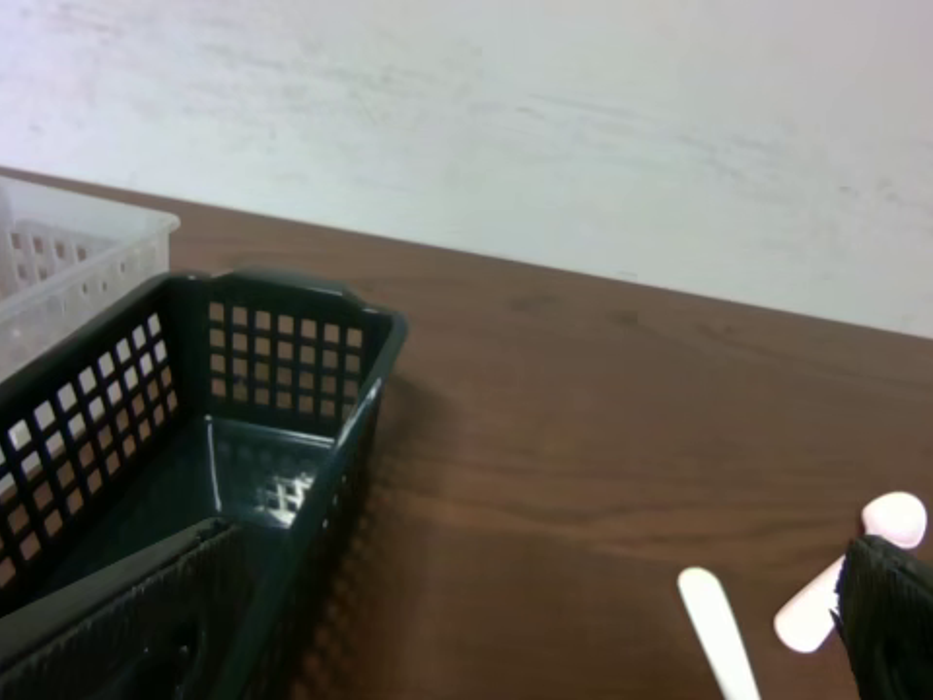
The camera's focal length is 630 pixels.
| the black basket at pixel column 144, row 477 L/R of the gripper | left |
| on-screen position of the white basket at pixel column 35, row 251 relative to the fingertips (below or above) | above |
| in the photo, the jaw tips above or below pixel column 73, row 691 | above |
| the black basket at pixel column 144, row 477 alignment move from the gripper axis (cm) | left by 19.1 / down by 11.1 |
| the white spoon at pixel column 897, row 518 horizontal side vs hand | right |
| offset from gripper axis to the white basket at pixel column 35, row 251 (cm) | left by 29.6 / down by 3.0 |
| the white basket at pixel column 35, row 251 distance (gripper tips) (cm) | 40.9 |
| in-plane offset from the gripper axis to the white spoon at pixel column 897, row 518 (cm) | right by 21.5 / down by 18.0 |
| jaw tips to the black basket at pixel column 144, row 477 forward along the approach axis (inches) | 6.9 |
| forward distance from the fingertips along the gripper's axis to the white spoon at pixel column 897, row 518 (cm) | 23.2 |
